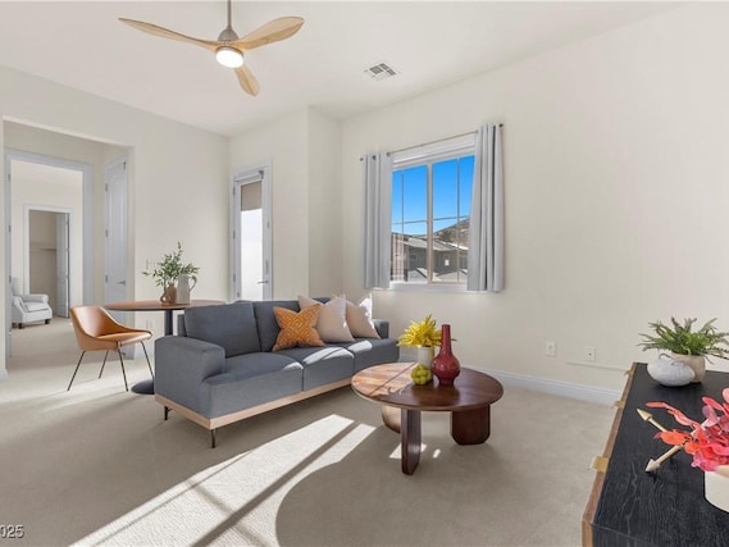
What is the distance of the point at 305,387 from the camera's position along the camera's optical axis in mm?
2881

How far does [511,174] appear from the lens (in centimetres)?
363

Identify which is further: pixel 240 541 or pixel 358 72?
pixel 358 72

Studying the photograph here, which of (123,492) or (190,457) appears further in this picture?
(190,457)

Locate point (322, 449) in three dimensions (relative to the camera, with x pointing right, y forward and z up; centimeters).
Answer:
(-26, 235, -107)

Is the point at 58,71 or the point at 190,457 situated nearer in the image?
the point at 190,457

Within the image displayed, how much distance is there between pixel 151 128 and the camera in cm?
476

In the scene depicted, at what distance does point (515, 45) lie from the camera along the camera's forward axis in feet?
10.9

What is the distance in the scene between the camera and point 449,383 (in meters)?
2.39

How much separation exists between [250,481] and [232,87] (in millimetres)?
3812

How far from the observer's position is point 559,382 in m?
3.37

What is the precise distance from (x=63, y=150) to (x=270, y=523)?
19.2 ft

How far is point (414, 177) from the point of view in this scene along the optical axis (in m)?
4.42

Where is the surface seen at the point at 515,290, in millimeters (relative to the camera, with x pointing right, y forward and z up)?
(1421, 3620, -157)

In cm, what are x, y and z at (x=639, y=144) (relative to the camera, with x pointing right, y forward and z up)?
(213, 299, 100)

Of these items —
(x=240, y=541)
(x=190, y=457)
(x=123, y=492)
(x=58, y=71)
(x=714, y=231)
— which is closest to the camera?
(x=240, y=541)

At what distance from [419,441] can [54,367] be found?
4287mm

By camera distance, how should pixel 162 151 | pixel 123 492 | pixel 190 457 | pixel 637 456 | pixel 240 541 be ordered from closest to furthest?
1. pixel 637 456
2. pixel 240 541
3. pixel 123 492
4. pixel 190 457
5. pixel 162 151

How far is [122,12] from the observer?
9.50 ft

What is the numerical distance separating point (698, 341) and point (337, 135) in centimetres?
421

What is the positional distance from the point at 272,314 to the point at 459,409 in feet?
6.35

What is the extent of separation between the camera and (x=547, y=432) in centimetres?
261

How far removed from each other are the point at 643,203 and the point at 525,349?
153 centimetres
